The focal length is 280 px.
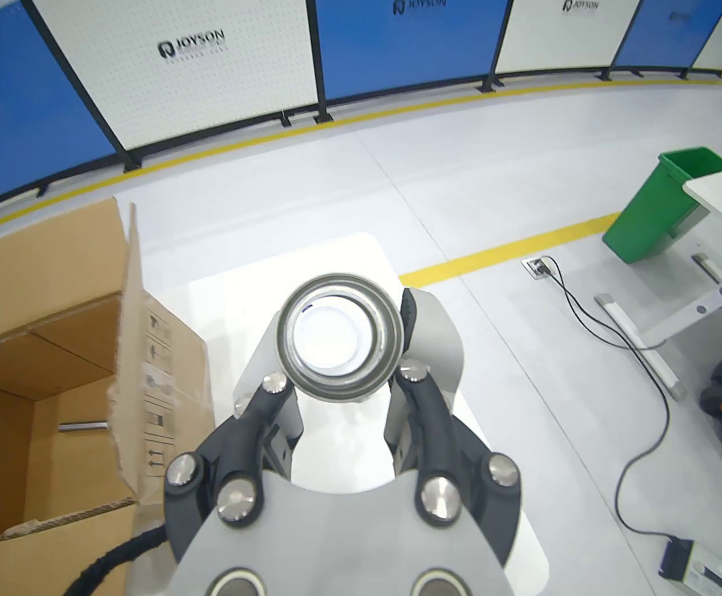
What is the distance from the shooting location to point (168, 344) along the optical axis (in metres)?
0.322

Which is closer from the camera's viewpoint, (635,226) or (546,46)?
(635,226)

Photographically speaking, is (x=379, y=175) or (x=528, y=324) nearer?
(x=528, y=324)

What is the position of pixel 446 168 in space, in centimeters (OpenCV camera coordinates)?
(53.9, -81.0, 176.5)

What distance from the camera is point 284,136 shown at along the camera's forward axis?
79.47 inches

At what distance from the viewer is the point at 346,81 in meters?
2.000

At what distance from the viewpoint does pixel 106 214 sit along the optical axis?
309mm

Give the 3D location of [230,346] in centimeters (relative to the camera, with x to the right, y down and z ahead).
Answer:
(-21.0, 8.3, 43.1)

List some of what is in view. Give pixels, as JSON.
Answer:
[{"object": "black cable", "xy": [641, 363]}, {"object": "metal ring", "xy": [342, 335]}, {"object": "green bin", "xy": [664, 209]}]

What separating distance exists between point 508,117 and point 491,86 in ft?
1.715

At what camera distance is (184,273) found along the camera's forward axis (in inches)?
51.80

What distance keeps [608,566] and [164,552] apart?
1078mm

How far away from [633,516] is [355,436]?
0.989 metres

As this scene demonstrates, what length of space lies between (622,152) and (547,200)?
3.293 ft

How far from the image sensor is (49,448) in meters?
0.345

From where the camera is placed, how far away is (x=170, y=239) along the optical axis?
1.444 meters

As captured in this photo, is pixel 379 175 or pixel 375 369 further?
pixel 379 175

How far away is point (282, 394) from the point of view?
0.087m
